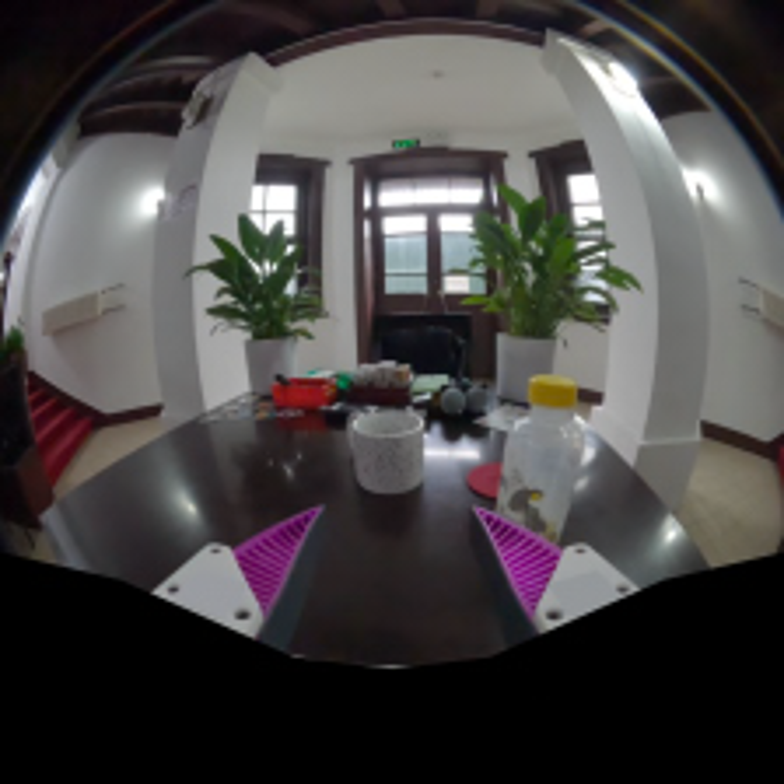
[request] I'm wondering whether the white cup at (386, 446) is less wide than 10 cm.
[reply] Yep.
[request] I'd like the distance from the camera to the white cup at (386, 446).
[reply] 0.342 m.
